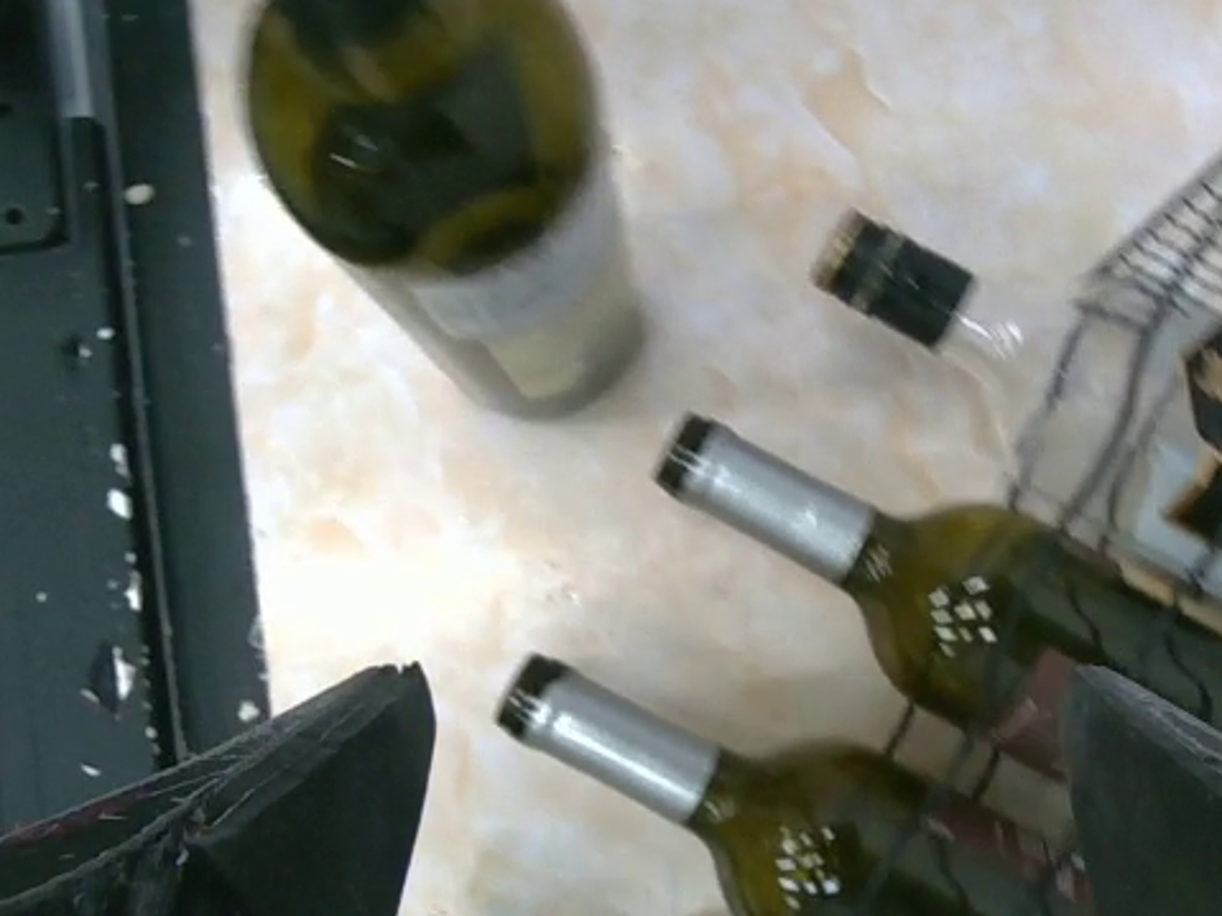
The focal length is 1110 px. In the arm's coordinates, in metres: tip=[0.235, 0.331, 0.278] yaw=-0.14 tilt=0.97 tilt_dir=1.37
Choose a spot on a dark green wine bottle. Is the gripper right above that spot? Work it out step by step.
Dark green wine bottle: at (896, 891)
Going straight down, the gripper lands at: (681, 664)
Gap right in the image ≈ 0.064 m
Gap up in the image ≈ -0.067 m
Image right, in the arm's axes = (cos(yaw), sin(yaw)) = (cos(-0.14), sin(-0.14)) = (0.990, -0.140)
Image up, in the arm's axes = (-sin(yaw), cos(yaw)) = (0.140, 0.990)
Move = gap right × image right + gap up × image up = 0.064 × (0.990, -0.140) + (-0.067) × (0.140, 0.990) = (0.054, -0.075) m
New position = tip + move = (0.235, 0.331) + (0.054, -0.075) = (0.289, 0.256) m
Length of the move = √(0.054² + (-0.075)²) = 0.092 m
Lined up (within 0.02 m)? 0.092 ≥ 0.02, so no
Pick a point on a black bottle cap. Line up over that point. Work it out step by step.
Black bottle cap: at (873, 271)
Going straight down, the gripper lands at: (681, 664)
Gap right in the image ≈ 0.059 m
Gap up in the image ≈ 0.128 m
Image right, in the arm's axes = (cos(yaw), sin(yaw)) = (cos(-0.14), sin(-0.14)) = (0.990, -0.140)
Image up, in the arm's axes = (-sin(yaw), cos(yaw)) = (0.140, 0.990)
Move = gap right × image right + gap up × image up = 0.059 × (0.990, -0.140) + 0.128 × (0.140, 0.990) = (0.076, 0.118) m
New position = tip + move = (0.235, 0.331) + (0.076, 0.118) = (0.311, 0.449) m
Length of the move = √(0.076² + 0.118²) = 0.140 m
Lined up before the move (within 0.02 m)? 0.140 ≥ 0.02, so no
